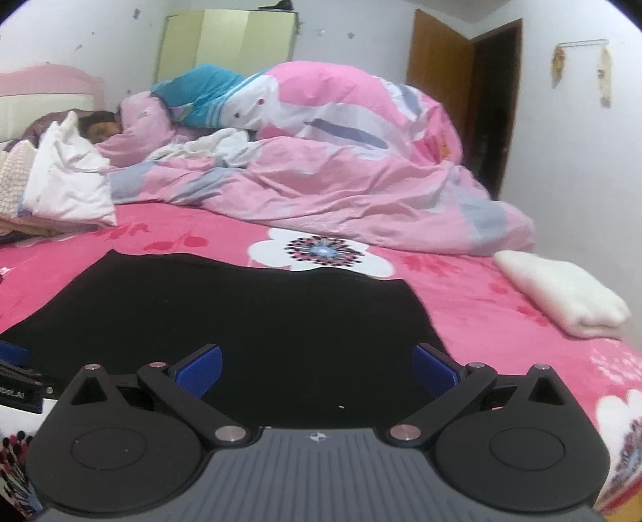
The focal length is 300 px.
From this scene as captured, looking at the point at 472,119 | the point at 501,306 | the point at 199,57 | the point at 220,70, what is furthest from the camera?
the point at 472,119

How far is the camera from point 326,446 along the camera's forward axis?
0.183 ft

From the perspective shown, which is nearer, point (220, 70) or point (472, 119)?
point (220, 70)

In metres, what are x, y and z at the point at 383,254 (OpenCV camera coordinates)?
(0.123, -0.043, 0.562)

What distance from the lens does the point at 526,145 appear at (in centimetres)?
148.6

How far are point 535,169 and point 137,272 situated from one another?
2032mm

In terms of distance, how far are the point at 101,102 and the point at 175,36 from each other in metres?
0.963

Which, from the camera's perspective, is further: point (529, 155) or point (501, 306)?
point (529, 155)

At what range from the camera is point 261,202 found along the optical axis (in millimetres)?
631

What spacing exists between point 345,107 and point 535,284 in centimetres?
68.9

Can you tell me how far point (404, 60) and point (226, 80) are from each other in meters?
2.002

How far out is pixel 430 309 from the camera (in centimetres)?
39.3

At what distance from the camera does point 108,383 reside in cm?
6.7

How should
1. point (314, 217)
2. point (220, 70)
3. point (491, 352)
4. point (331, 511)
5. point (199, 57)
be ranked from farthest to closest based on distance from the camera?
point (199, 57) → point (220, 70) → point (314, 217) → point (491, 352) → point (331, 511)

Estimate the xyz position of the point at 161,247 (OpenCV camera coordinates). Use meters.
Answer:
(-0.268, -0.051, 0.462)

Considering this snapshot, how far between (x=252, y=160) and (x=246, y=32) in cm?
181.0

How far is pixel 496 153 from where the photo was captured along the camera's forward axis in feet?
6.117

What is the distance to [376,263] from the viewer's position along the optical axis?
52.1cm

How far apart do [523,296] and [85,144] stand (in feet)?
3.427

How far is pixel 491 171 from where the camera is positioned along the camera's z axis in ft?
6.429

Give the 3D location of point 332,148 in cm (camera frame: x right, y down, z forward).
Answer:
(3.2, -31.6, 69.2)

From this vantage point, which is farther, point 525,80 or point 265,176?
point 525,80

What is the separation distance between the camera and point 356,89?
777 mm
